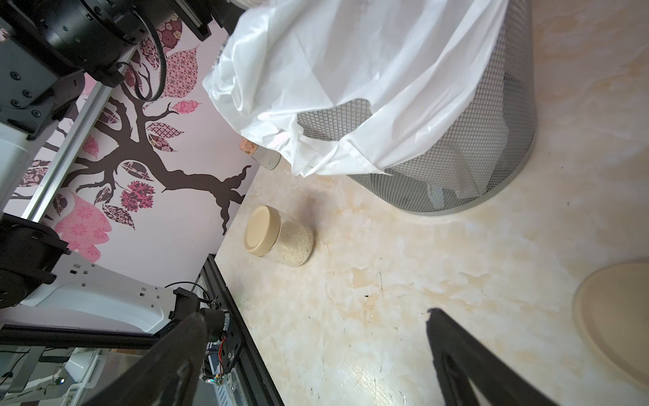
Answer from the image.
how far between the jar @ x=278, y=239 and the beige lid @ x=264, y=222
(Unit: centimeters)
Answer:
3.6
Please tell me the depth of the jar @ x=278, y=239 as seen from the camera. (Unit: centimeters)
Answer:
38.6
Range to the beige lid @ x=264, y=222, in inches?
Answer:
15.4
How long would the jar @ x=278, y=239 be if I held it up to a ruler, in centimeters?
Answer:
12.7
